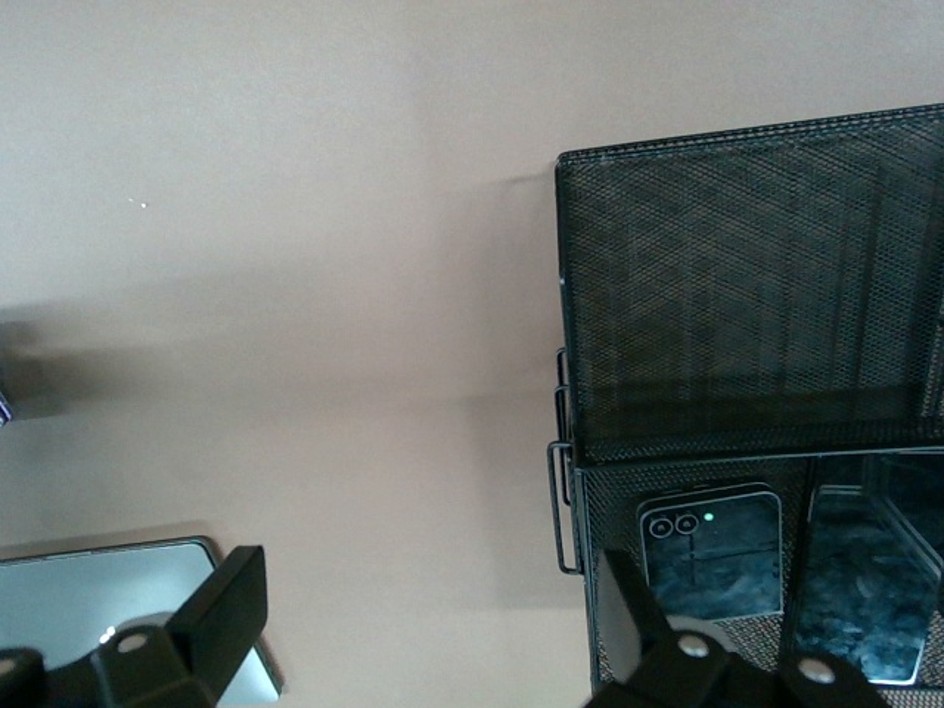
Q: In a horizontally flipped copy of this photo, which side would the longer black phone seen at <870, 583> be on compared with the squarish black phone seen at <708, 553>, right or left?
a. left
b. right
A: a
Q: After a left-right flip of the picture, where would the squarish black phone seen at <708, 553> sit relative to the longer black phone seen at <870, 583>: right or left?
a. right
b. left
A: a
